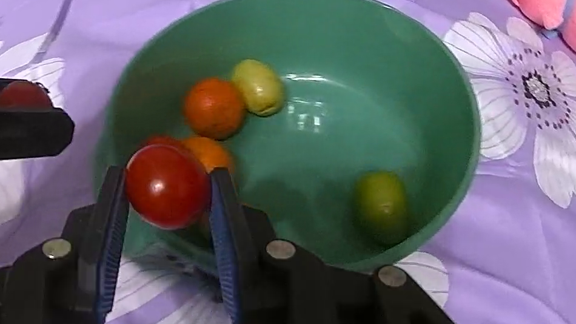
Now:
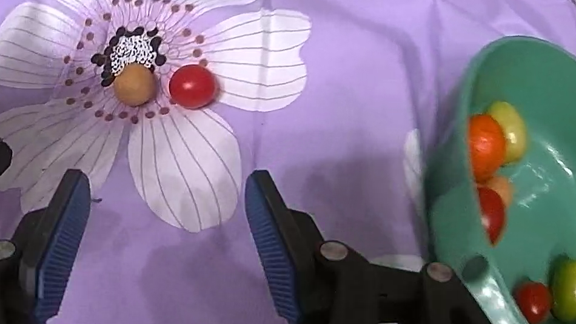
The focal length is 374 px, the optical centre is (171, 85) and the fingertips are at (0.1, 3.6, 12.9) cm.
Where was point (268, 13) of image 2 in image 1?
[36, 66]
